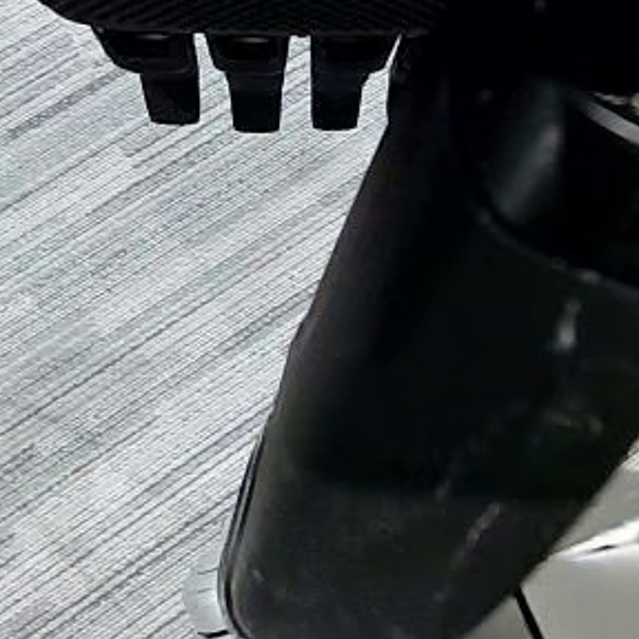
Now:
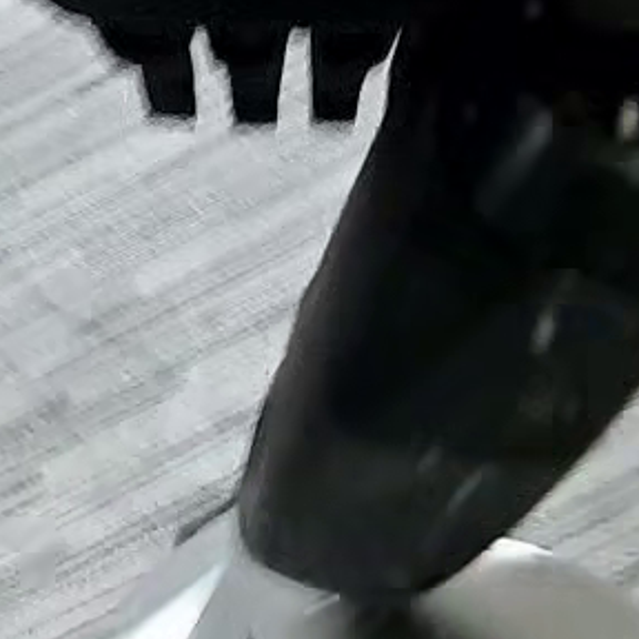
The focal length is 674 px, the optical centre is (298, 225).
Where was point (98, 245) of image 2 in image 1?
[50, 288]
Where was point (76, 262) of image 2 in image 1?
[28, 308]
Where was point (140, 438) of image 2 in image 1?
[117, 480]
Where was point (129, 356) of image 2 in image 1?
[97, 398]
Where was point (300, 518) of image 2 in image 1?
on the gripper
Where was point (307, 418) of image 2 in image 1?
on the gripper
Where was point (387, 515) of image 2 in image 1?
on the gripper
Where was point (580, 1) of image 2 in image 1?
on the gripper
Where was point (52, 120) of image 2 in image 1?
out of view
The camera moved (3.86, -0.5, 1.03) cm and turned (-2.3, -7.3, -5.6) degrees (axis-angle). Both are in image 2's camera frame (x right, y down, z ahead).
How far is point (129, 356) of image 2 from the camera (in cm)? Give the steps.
Match in image 1: (97, 398)
Lens distortion: small
Without the rotation = (97, 398) rotated by (2.3, 7.3, 5.6) degrees = (175, 349)
Disparity in x = 175 − 129 = 46 px
Pixels from centre = 175 − 298 = -123 px
Depth = (focal length × move right − pixels from centre × move ahead) ÷ disparity = (674 × 3.86 − (-123) × 1.03) ÷ 46 = (2601.64 − (-126.69)) ÷ 46 = 2728.33 ÷ 46 = 59.3 cm
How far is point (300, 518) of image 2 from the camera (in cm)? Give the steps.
Match in image 1: it moves with the camera, so can't triangulate
Depth by eye ≈ 8.6 cm
